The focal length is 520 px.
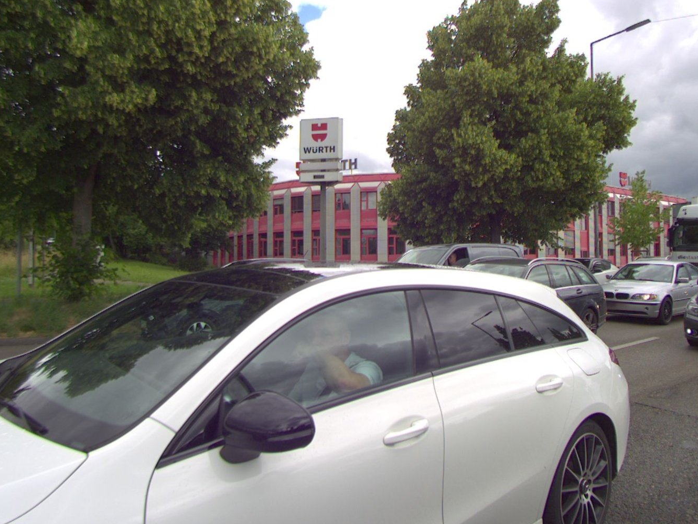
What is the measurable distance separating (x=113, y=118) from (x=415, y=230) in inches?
518

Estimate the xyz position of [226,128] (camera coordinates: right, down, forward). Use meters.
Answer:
(-2.61, -2.75, 11.04)

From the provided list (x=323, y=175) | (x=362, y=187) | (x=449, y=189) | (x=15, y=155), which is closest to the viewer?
(x=15, y=155)

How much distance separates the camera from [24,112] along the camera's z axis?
10.2 m

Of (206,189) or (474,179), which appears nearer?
(206,189)

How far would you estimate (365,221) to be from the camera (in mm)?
40095

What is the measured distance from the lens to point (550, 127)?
17347mm

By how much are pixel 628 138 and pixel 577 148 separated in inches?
146

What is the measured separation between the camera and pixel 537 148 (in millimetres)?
16915

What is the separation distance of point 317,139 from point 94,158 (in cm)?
1696

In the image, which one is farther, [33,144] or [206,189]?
[206,189]

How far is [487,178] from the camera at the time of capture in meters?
16.7

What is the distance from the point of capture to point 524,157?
1718 centimetres

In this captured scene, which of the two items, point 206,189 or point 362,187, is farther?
point 362,187

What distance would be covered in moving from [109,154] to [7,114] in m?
1.97

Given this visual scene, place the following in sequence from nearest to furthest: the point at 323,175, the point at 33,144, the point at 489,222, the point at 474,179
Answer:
the point at 33,144 < the point at 474,179 < the point at 489,222 < the point at 323,175

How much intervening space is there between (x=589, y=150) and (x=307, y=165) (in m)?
13.9

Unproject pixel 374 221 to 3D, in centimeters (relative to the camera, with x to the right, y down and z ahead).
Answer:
(197, -298, 3988)

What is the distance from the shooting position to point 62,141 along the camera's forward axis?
11.8 m

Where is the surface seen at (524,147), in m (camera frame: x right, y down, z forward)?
(5.76, -3.62, 17.05)

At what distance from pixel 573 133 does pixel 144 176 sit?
13088mm

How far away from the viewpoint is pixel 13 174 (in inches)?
407

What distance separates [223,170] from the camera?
11937 mm
